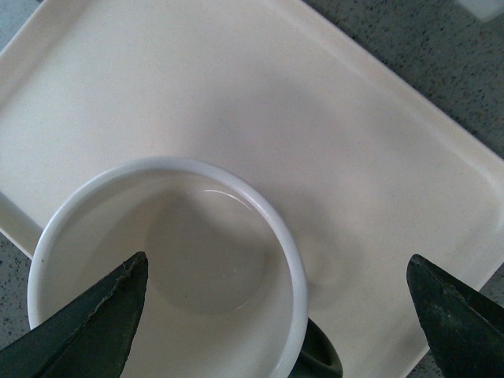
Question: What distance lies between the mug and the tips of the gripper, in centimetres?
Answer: 10.3 cm.

